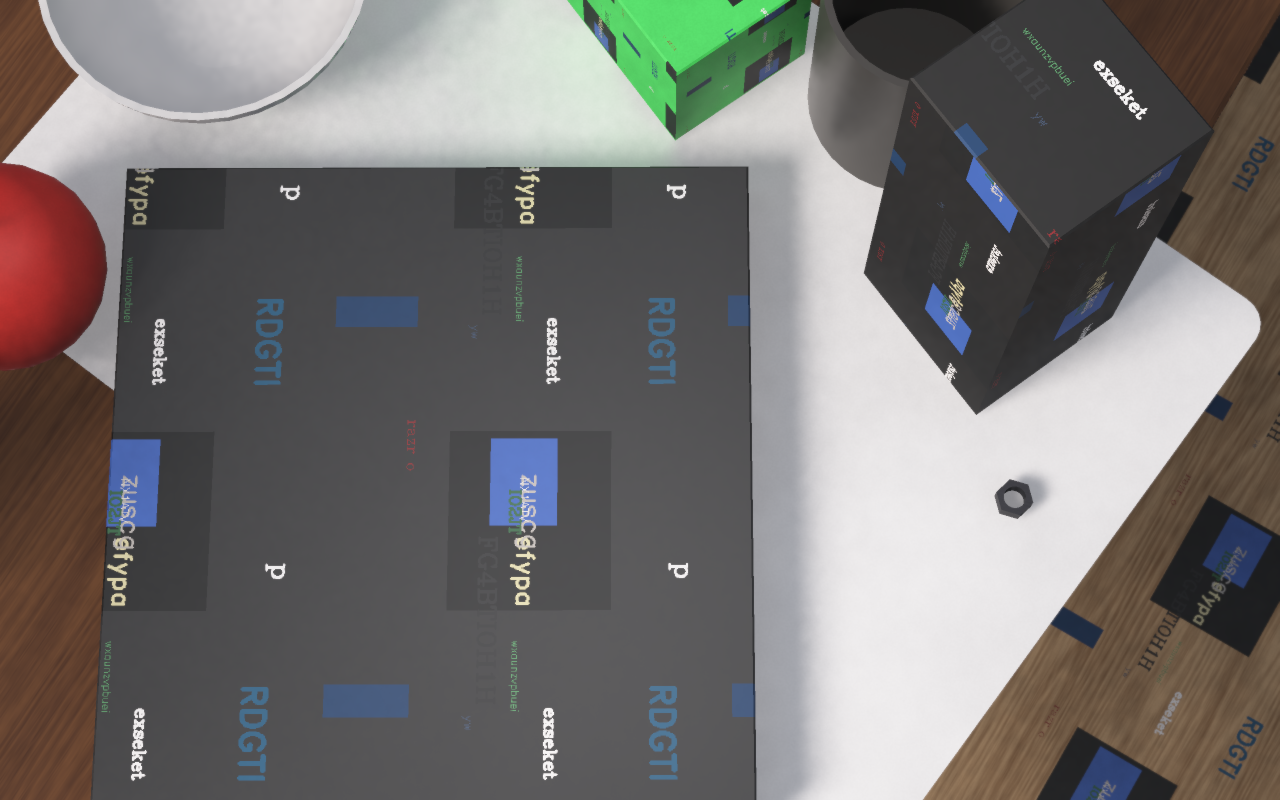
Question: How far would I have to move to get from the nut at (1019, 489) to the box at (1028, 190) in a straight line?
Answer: About 202 mm, straight-line.

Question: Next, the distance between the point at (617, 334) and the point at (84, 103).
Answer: Close to 245 mm.

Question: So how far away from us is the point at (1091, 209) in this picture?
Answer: The camera is 831 mm from the point at (1091, 209).

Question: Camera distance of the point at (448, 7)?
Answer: Estimated at 1069 mm.

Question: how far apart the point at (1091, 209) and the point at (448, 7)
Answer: approx 342 mm

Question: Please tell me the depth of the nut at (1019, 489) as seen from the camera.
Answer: It's about 1006 mm away.

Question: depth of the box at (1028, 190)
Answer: Depth: 833 mm.

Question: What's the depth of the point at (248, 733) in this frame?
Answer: 962 mm.

